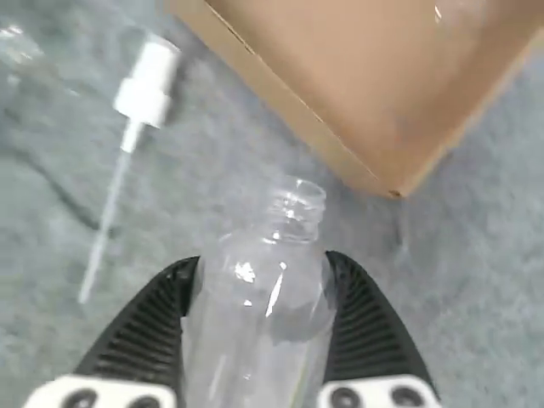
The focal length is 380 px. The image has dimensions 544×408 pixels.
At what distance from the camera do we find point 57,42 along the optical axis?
0.648 ft

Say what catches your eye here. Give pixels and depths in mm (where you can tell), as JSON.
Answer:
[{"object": "cardboard box", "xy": [365, 76], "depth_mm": 238}, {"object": "clear uncapped bottle", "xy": [264, 314]}]

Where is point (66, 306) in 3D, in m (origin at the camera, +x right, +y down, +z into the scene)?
(-0.116, 0.055, 0.209)

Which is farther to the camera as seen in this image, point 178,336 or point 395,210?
point 395,210

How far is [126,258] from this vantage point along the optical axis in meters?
0.211

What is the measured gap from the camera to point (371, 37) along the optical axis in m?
0.237

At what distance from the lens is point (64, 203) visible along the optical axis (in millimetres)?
205

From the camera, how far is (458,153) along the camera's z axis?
242 mm

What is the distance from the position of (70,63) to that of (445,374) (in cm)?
29.3

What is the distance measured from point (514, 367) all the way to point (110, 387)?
0.935ft

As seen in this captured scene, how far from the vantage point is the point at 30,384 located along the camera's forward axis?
20.9 cm

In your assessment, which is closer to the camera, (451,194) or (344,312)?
(344,312)

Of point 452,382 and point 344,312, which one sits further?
point 452,382

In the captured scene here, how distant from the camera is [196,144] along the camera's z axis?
21.3 cm

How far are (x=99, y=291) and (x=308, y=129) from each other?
143mm

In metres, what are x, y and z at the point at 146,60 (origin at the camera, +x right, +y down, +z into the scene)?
(-0.069, -0.074, 0.199)

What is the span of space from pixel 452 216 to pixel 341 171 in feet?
0.273

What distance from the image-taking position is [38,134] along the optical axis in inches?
7.86
